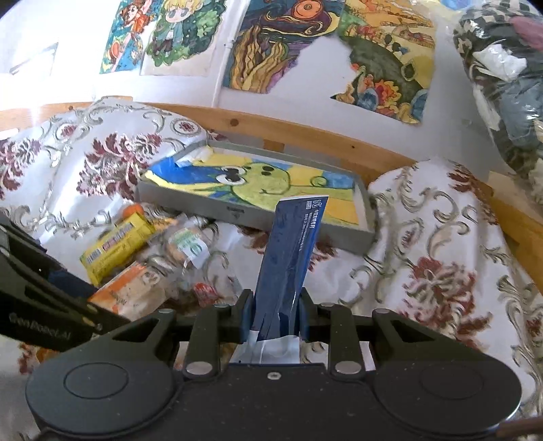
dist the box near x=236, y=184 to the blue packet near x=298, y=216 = 30.0 centimeters.
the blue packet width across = 2.7 centimeters.
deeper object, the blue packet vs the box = The box.
